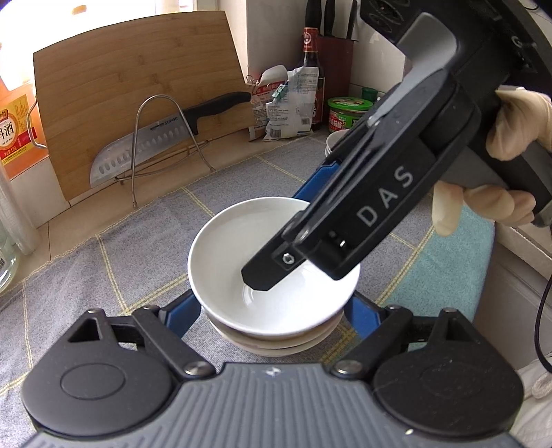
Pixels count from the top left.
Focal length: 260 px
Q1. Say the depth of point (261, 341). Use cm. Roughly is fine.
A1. 13 centimetres

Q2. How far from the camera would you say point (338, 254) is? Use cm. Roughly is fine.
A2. 8 centimetres

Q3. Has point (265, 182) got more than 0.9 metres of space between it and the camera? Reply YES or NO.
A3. NO

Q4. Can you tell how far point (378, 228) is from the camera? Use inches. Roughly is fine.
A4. 3 inches

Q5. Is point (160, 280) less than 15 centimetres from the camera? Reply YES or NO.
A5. NO

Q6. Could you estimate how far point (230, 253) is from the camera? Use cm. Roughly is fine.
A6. 18 centimetres

